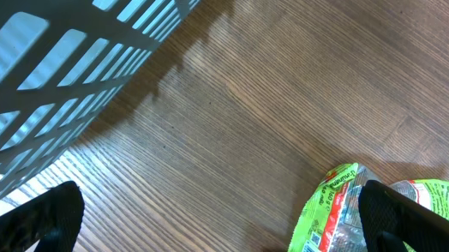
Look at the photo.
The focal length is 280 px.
Input: how much left or right till im lined up with the pale green packet
Measure in inches. Reply in plain English.
Output: I'd say 3.8 in to the right.
Input: Along the approach direction, how far must the gripper still advance to reach the pale green packet in inches? Reply in plain English.
Output: 4.2 in ahead.
